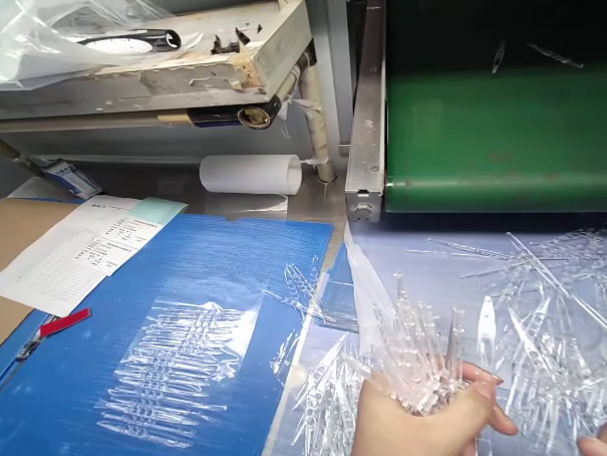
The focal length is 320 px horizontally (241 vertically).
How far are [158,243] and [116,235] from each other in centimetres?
9.5

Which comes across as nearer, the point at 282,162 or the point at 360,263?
the point at 360,263

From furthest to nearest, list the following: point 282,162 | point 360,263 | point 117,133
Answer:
point 117,133 > point 282,162 > point 360,263

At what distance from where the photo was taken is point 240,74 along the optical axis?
0.246 metres

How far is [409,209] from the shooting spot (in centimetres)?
37.6

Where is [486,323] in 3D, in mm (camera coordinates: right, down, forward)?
(116, 81, 201)

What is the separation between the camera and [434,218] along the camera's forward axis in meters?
0.473

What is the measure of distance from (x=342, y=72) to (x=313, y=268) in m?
0.361

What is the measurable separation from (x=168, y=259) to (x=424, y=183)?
41.6 cm

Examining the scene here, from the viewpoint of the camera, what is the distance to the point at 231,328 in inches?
16.31

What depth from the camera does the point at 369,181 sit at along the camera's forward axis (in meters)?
0.360

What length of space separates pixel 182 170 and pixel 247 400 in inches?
21.55

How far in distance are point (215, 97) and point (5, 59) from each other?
157 mm

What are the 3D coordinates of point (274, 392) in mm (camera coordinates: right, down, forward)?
(-34, 248, 351)

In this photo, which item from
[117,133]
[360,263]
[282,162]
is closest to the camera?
[360,263]

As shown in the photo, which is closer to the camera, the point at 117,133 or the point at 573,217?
the point at 573,217

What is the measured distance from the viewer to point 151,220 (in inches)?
23.25

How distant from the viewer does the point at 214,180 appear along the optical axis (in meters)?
0.553

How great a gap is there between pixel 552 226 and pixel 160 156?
0.697m

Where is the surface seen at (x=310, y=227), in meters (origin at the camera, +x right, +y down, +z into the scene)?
(0.010, 0.000, 0.511)

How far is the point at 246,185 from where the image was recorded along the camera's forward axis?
1.767ft

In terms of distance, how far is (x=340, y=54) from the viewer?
0.420 m
